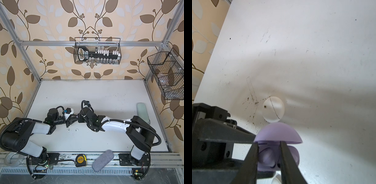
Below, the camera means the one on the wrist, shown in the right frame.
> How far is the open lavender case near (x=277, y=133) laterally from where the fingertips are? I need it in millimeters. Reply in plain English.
The arm's lateral step to align the jaws with the open lavender case near (x=277, y=133) is 9 mm to the right.
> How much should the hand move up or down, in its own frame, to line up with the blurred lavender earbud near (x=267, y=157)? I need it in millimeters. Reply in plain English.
The end-effector-frame vertical offset from the gripper line to the blurred lavender earbud near (x=267, y=157) comes out to 3 mm down.
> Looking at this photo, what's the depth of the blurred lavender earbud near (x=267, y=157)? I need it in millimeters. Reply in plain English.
The picture puts the blurred lavender earbud near (x=267, y=157) at a depth of 91 mm.
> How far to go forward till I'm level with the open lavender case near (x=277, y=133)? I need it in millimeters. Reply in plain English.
The approach-axis offset between the TCP and the open lavender case near (x=277, y=133) is 6 mm.
